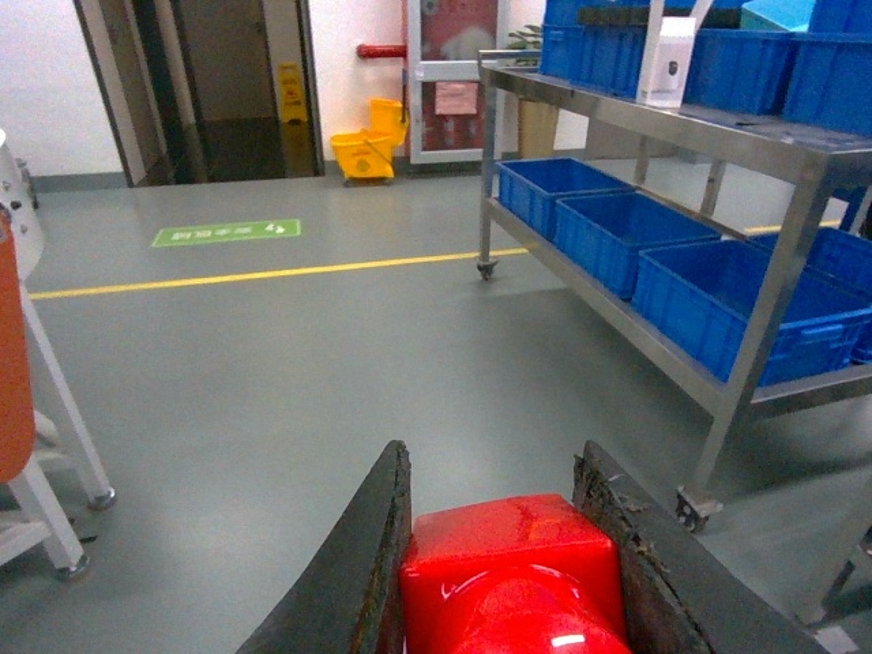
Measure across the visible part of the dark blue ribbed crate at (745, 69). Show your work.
Real span ≈ 23.7 cm
Edges: (693, 61), (790, 77)
Span in pixels = √((790 - 693)² + (77 - 61)²) = 98 px
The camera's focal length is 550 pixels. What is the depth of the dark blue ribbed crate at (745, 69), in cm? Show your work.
Distance from the camera = focal length × real span / span in pixels = 550 × 23.7 / 98 = 133.0 cm
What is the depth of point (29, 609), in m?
1.17
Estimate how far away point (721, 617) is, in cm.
6.2
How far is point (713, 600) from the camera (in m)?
0.06
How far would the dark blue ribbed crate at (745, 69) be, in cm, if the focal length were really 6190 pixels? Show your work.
Distance from the camera = focal length × real span / span in pixels = 6190 × 23.7 / 98 = 1497.0 cm
